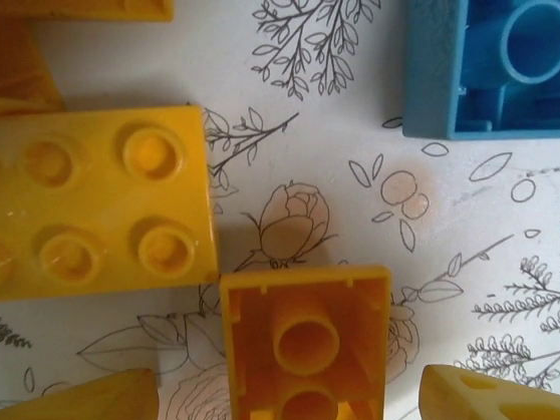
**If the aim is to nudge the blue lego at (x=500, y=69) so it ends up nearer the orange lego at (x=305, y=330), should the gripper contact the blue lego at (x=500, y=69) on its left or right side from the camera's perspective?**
right

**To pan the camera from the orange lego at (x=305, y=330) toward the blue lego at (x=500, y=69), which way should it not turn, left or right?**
left

